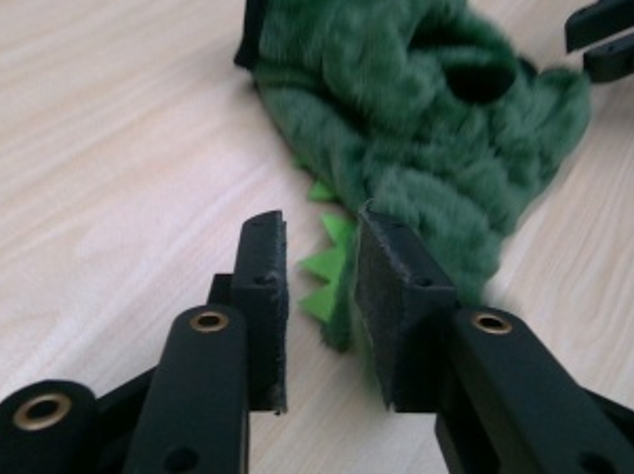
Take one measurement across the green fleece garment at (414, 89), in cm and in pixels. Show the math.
Actual size ≈ 9.7 cm
Endpoints: (333, 189), (476, 16)
Apparent size = √((476 − 333)² + (189 − 16)²) = 224 px
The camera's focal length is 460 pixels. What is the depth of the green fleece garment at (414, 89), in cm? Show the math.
Depth = focal length × actual size / apparent size = 460 × 9.7 / 224 = 19.9 cm
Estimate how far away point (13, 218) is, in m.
0.182
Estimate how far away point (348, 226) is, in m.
0.207
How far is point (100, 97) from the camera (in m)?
0.224
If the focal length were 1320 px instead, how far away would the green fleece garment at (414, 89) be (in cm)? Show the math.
Depth = focal length × actual size / apparent size = 1320 × 9.7 / 224 = 57.2 cm
